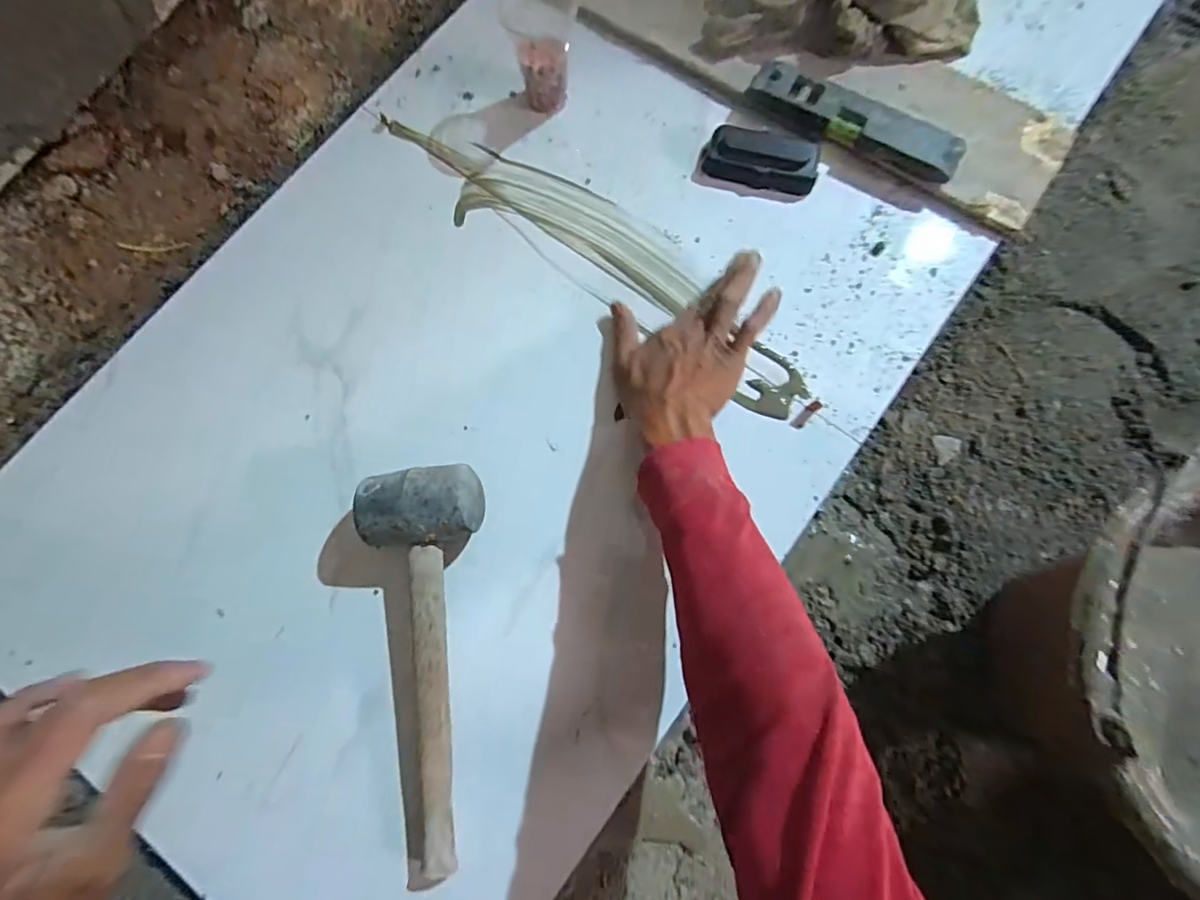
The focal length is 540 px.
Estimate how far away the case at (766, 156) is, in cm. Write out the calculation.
Edges: (701, 151), (818, 172)
Physical size ≈ 11.5 cm
Size in the image = √((818 − 701)² + (172 − 151)²) = 119 px
Depth = focal length × physical size ÷ size in the image = 540 × 11.5 ÷ 119 = 52.2 cm
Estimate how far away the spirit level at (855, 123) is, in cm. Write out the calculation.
Edges: (751, 80), (959, 165)
Physical size ≈ 21.6 cm
Size in the image = √((959 − 751)² + (165 − 80)²) = 225 px
Depth = focal length × physical size ÷ size in the image = 540 × 21.6 ÷ 225 = 51.8 cm
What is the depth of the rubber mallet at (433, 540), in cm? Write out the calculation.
Edges: (389, 472), (449, 878)
Physical size ≈ 31.4 cm
Size in the image = √((449 − 389)² + (878 − 472)²) = 410 px
Depth = focal length × physical size ÷ size in the image = 540 × 31.4 ÷ 410 = 41.4 cm
